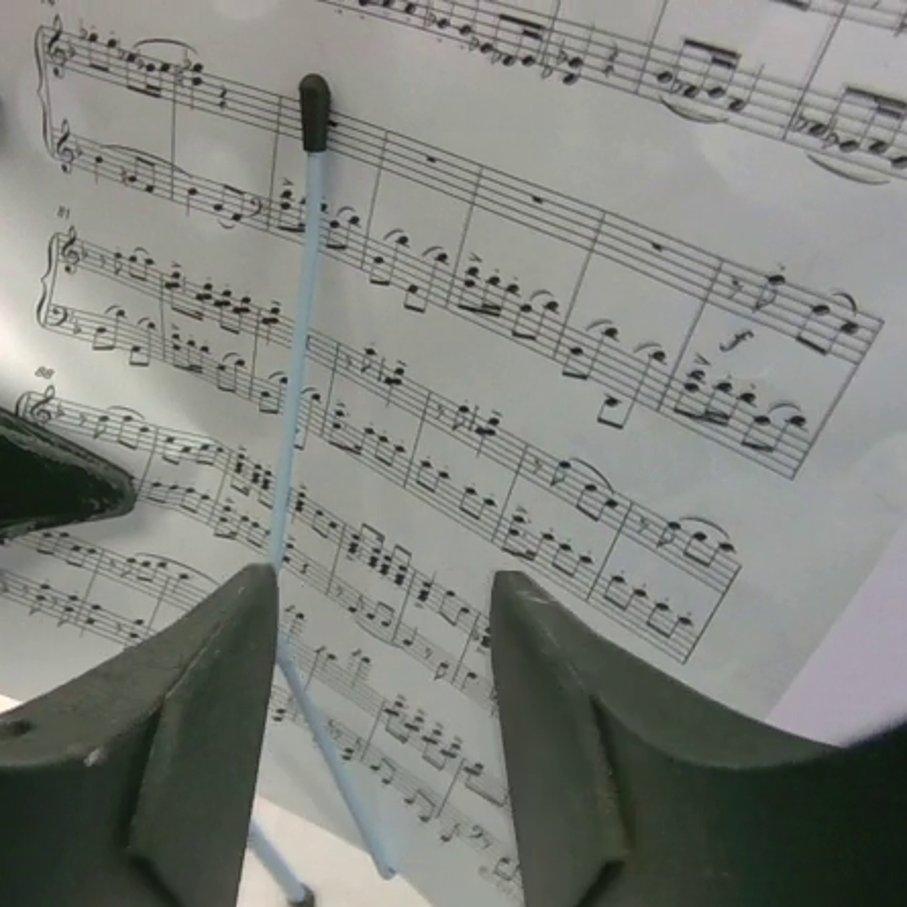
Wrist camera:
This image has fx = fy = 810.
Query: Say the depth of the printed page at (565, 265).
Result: Estimated at 14.7 cm.
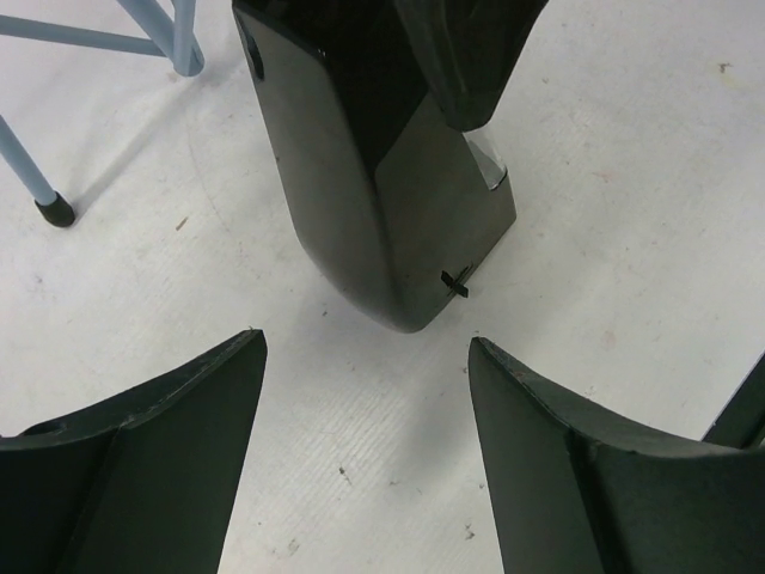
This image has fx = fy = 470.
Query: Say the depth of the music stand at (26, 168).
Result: Estimated at 31.1 cm.
